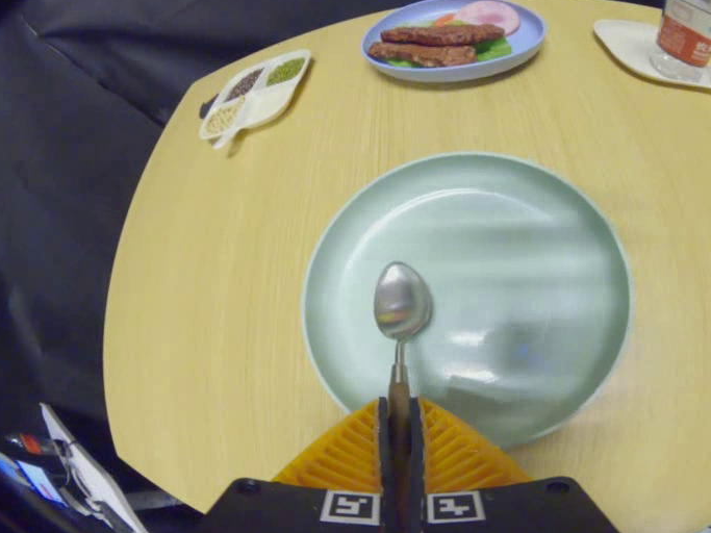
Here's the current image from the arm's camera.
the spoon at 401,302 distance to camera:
8.0 in
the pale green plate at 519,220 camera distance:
7.9 in
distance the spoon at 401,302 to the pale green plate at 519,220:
4.0 in
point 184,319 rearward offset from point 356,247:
3.3 in
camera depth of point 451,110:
10.4 in
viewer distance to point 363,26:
14.8 in
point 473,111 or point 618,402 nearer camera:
point 618,402
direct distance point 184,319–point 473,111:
14.4 in
